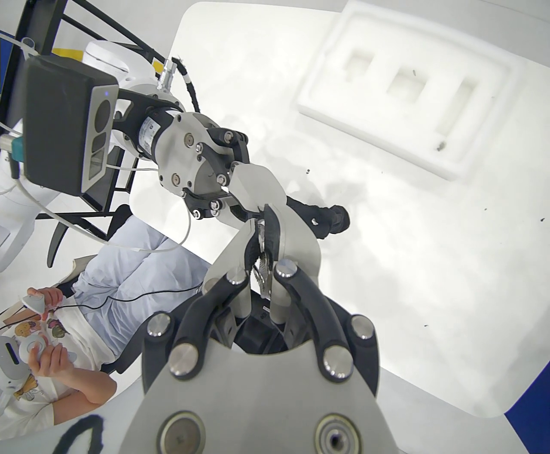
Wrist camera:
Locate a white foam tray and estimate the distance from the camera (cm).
[407, 94], 32.1 centimeters
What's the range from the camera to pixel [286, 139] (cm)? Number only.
42.7
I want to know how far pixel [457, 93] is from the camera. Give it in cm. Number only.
29.5
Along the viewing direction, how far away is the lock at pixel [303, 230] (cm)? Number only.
not in frame
